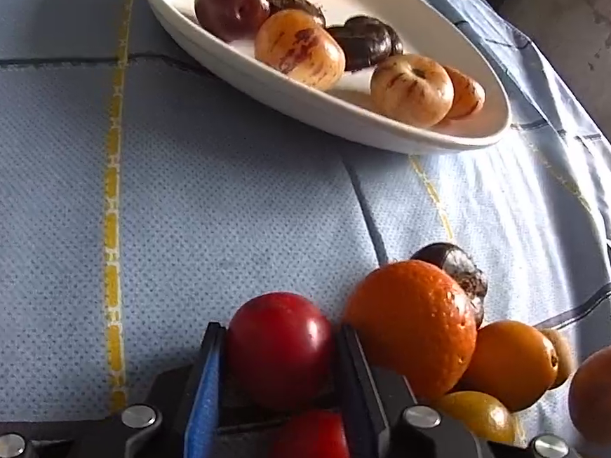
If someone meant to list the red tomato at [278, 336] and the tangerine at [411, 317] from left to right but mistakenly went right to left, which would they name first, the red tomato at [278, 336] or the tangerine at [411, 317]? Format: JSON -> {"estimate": "the tangerine"}
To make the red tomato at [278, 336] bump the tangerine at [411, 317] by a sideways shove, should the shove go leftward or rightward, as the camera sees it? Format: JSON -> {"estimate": "rightward"}
